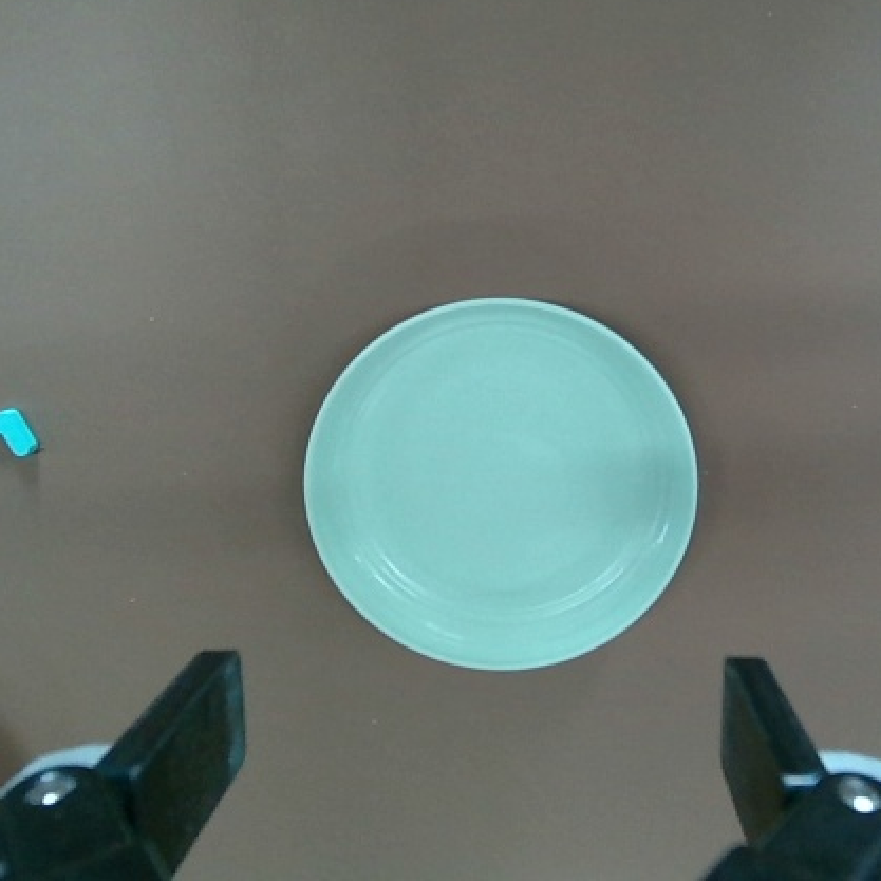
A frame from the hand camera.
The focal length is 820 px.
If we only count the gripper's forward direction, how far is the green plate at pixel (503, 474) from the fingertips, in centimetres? 27.1 centimetres along the approach axis.
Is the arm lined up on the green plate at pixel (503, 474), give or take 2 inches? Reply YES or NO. YES
